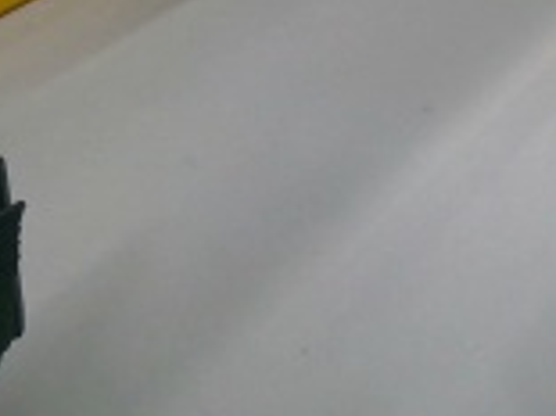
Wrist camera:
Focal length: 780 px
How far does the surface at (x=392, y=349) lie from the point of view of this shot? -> 15.5 centimetres
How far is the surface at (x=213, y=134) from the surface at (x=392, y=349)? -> 7.1 centimetres
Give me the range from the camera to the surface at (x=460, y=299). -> 16.2 centimetres
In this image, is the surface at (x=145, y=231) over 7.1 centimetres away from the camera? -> yes
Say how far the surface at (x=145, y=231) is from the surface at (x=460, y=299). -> 7.0 centimetres
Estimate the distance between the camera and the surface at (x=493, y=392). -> 14.9 centimetres
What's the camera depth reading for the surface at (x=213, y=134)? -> 19.4 centimetres
